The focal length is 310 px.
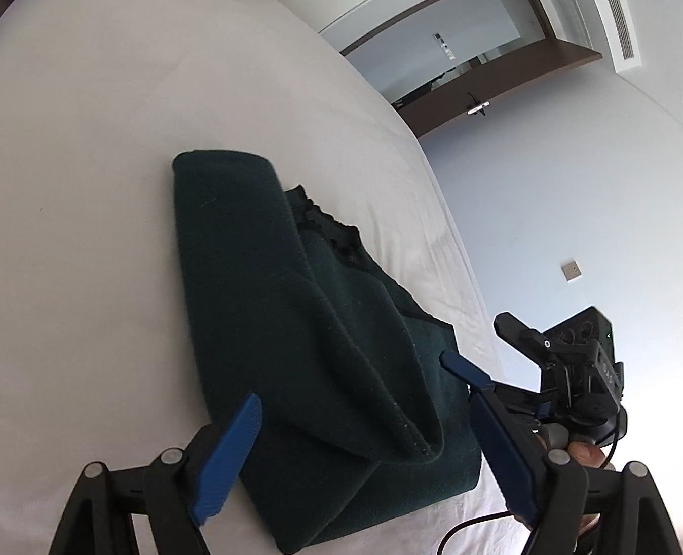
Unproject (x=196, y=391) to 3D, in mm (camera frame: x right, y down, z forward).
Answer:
(-87, 64, 160)

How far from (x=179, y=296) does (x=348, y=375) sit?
0.389 ft

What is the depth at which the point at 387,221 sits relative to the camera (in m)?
0.515

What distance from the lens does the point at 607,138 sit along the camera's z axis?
1248mm

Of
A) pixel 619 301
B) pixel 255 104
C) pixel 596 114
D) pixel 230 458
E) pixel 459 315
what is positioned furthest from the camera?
pixel 596 114

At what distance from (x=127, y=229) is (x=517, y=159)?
6.712 feet

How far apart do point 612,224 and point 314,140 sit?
159.4cm

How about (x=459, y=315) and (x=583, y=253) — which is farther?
(x=583, y=253)

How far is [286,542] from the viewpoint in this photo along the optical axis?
134 mm

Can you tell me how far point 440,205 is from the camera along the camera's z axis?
0.935 metres

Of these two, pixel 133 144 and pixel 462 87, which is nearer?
pixel 133 144

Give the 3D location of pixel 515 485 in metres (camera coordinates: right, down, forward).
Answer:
(0.046, 0.055, 0.060)

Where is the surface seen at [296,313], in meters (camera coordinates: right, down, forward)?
(-0.028, 0.022, 0.189)

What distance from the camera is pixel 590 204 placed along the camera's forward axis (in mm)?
1257

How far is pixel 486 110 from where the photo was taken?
1916mm

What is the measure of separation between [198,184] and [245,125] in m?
0.165

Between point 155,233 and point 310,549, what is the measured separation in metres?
0.241

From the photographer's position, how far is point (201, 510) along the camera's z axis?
0.055m

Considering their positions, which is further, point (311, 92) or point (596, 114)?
point (596, 114)

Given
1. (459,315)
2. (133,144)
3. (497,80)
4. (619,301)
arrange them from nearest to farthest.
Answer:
(133,144) → (459,315) → (619,301) → (497,80)

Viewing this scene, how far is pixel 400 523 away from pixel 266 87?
589 mm

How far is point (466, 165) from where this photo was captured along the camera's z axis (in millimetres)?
1880

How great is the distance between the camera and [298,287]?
19.5 centimetres
